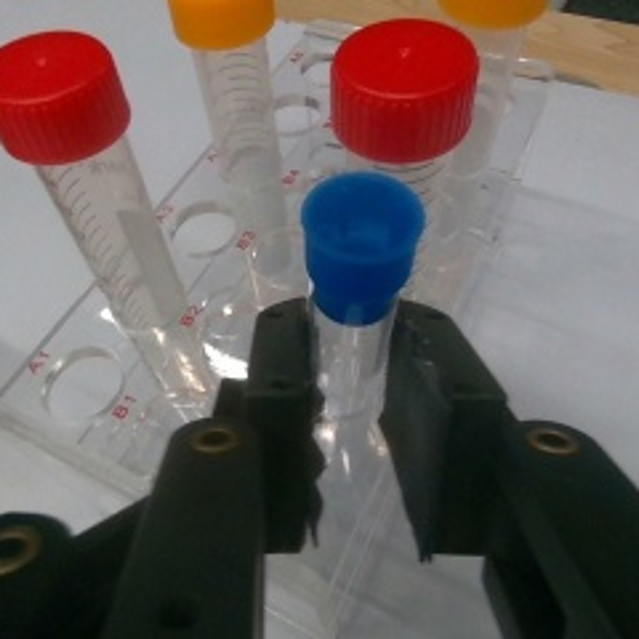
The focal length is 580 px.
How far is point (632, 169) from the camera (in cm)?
24.1
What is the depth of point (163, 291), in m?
0.12
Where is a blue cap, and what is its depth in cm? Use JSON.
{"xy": [360, 211], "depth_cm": 6.6}
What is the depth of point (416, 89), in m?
0.08
